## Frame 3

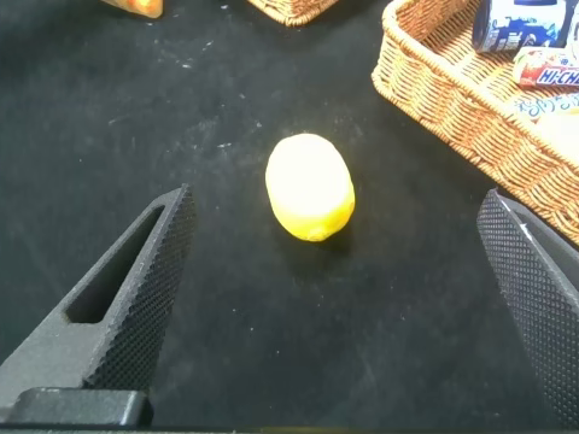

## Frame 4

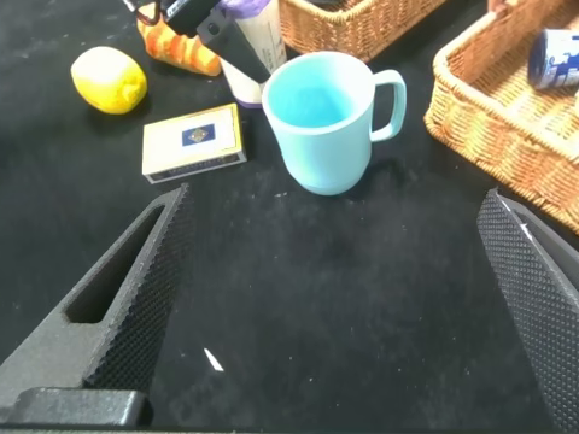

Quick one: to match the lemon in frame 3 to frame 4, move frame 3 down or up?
Up.

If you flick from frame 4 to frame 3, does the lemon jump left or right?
Right.

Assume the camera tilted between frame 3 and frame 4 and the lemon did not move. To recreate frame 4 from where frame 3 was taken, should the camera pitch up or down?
Down.

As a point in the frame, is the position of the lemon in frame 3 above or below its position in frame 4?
Below.

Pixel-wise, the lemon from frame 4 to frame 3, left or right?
Right.

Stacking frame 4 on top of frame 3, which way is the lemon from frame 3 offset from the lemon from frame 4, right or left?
Right.

